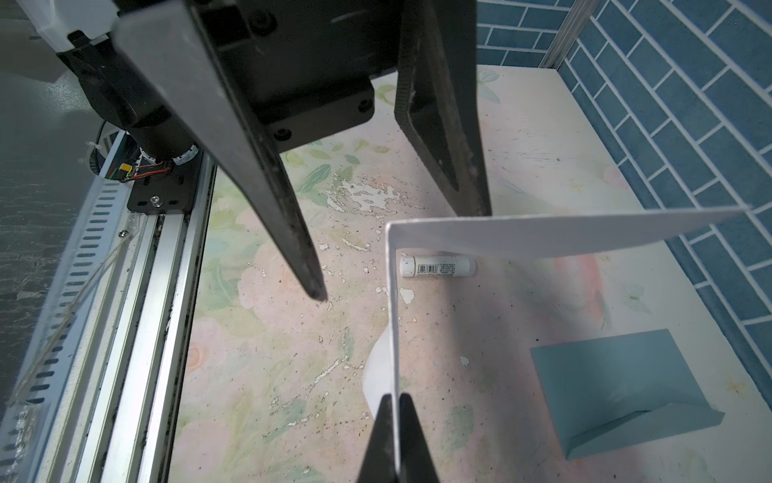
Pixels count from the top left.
| the white glue stick horizontal side vs hand | right |
| the teal envelope distance to camera | 34 cm |
| fingertip approach offset of the white glue stick | 24 cm |
